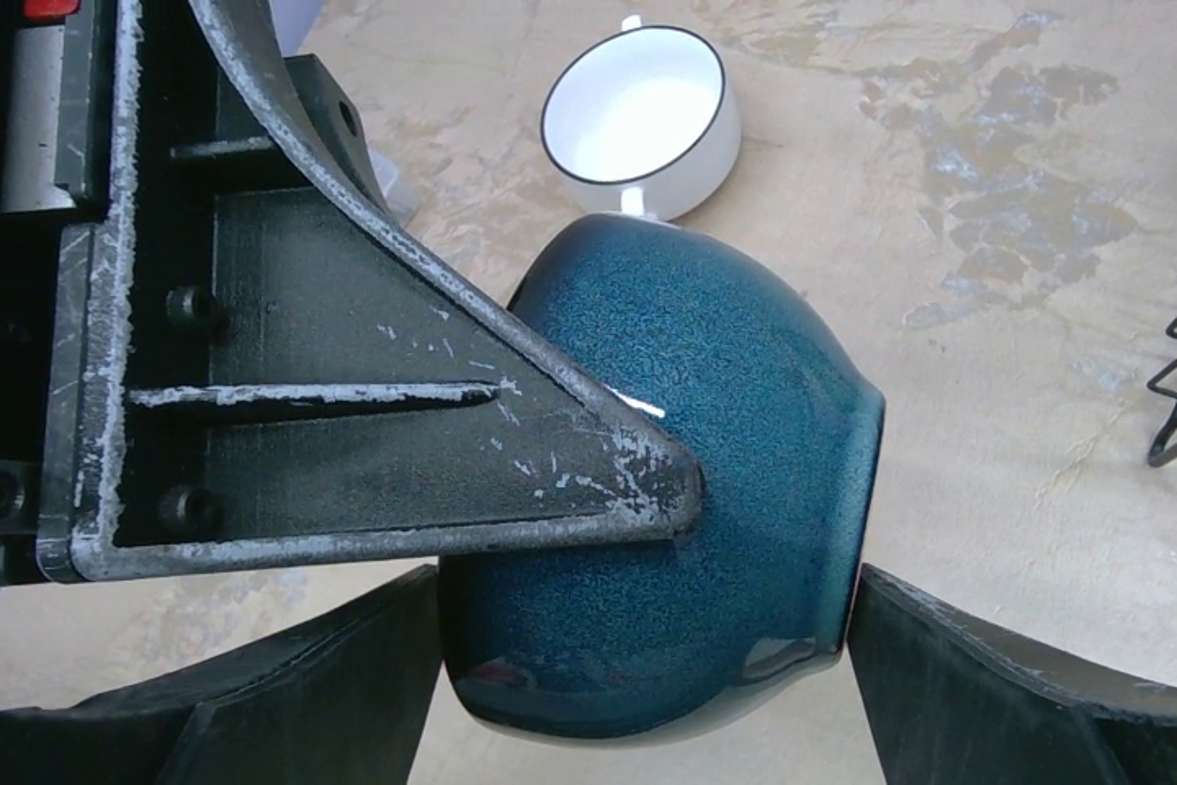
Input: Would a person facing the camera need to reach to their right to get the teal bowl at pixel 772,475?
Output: no
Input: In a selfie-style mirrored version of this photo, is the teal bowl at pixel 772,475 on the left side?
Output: yes
